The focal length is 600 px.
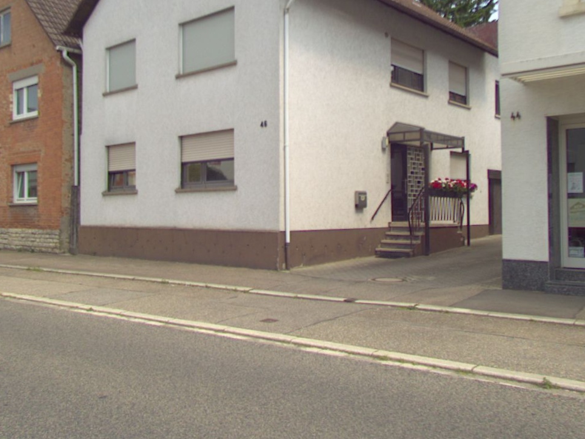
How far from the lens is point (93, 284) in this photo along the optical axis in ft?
38.5

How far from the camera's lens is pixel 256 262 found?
12887 mm

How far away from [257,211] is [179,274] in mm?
2108

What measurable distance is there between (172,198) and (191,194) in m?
0.71

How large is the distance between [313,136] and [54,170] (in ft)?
29.1

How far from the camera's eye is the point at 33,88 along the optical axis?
18.9 metres

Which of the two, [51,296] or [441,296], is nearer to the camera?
[441,296]

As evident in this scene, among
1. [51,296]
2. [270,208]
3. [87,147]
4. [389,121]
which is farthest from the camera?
[87,147]

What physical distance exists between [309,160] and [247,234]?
208 centimetres

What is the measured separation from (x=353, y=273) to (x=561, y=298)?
463cm

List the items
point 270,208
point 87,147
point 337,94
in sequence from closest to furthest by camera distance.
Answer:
point 270,208
point 337,94
point 87,147

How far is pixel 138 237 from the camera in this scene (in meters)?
15.6

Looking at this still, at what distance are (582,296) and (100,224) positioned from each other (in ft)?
40.8

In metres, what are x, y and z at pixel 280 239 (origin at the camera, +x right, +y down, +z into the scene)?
(-0.25, 0.39, 12.51)

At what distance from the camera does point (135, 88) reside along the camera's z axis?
15709 mm

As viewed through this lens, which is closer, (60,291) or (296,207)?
(60,291)

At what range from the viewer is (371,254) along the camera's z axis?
15087mm

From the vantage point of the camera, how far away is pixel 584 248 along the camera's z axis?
936cm

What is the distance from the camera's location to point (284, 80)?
41.3 feet

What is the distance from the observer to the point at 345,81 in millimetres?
14363

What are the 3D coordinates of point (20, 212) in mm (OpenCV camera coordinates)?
(-8812, -216, 19093)

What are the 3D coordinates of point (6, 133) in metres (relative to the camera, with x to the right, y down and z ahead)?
(-9.66, -2.81, 19.75)

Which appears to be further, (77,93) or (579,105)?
(77,93)
